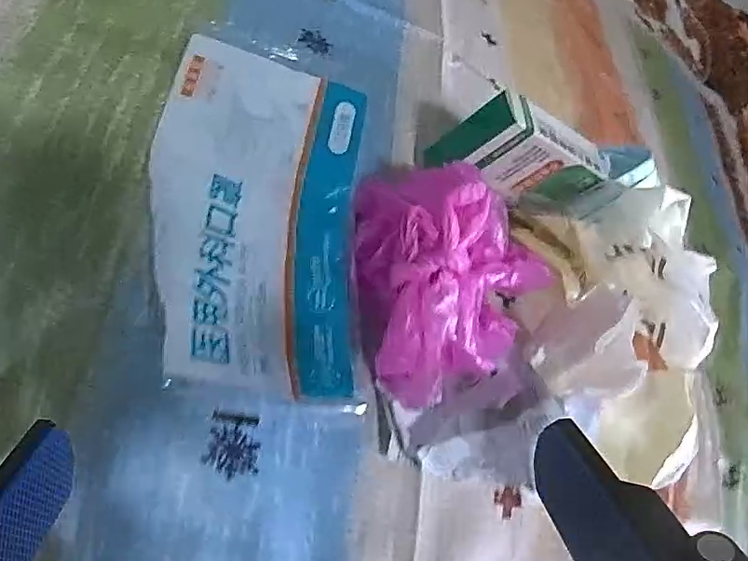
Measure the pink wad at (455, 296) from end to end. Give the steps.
Real span ≈ 9.1 cm
Opposite edges: (436, 169), (469, 380)
Span in pixels = √((469 − 436)² + (380 − 169)²) = 214 px
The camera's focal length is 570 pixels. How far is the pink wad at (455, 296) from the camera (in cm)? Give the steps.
Depth = focal length × real span ÷ span in pixels = 570 × 9.1 ÷ 214 = 24.2 cm
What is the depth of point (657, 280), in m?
0.248
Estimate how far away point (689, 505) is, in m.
0.353
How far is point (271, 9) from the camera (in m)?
0.319
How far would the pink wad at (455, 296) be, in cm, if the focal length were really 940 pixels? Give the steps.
Depth = focal length × real span ÷ span in pixels = 940 × 9.1 ÷ 214 = 40.0 cm
